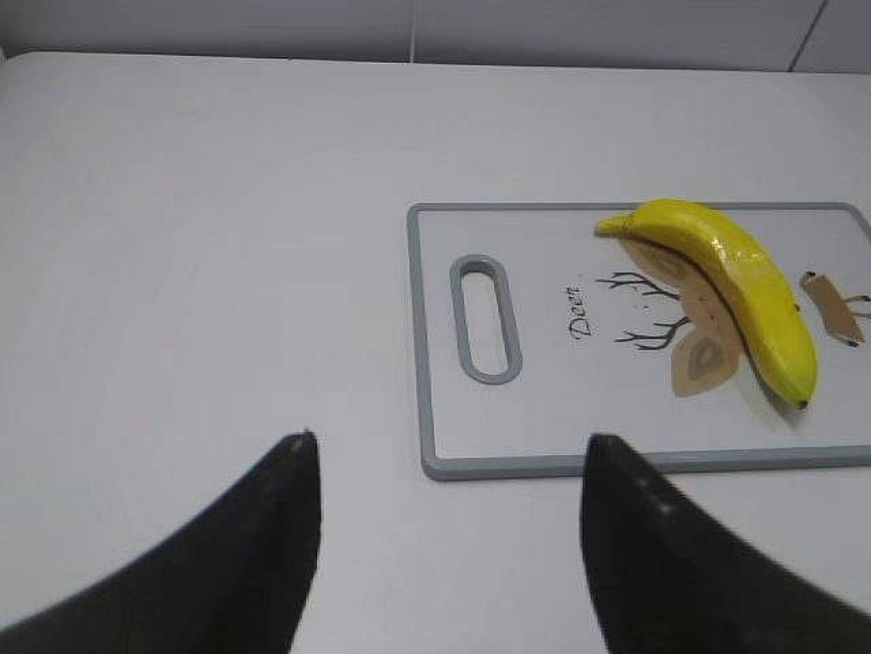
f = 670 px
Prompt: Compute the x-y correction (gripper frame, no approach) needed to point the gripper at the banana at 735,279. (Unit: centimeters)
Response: To line the gripper up with the banana at 735,279 in its own frame, it should move 19cm right and 7cm down.

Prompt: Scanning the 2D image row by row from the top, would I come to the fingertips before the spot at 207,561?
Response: Yes.

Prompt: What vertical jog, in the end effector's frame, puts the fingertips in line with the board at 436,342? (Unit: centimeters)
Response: The TCP, moving up or down in the gripper's frame to center on the board at 436,342, needs to go 10cm down.

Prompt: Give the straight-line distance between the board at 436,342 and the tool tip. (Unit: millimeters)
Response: The distance from the fingertips to the board at 436,342 is 311mm.

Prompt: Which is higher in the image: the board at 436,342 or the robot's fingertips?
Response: The board at 436,342 is higher in the image.

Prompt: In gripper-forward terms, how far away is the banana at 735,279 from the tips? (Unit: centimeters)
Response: In the gripper's forward direction, the gap from the tips to the banana at 735,279 measures 32cm.

